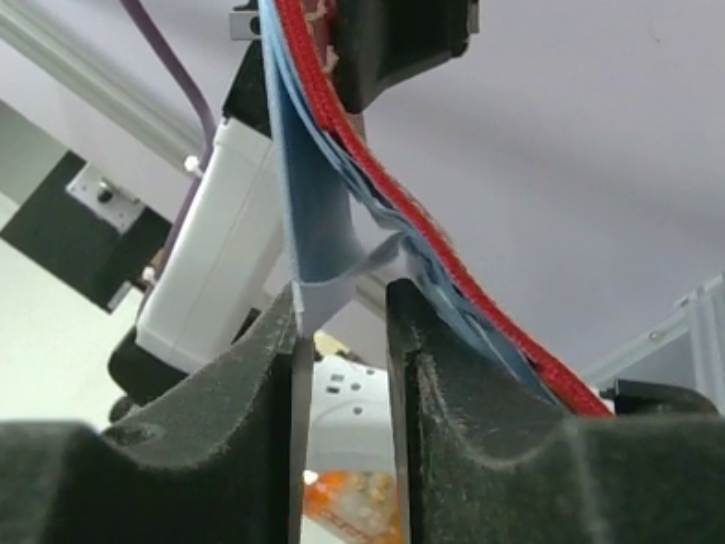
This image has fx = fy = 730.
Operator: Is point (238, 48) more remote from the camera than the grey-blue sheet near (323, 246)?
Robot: Yes
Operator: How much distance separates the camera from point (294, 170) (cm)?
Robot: Approximately 11.6 centimeters
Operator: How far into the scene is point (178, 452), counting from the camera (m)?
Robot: Approximately 0.067 meters
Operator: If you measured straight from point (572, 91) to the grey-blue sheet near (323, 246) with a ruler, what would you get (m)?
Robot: Approximately 0.547 meters
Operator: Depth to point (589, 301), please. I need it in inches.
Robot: Approximately 29.7 inches
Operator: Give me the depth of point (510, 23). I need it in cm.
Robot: Approximately 59.1 centimeters
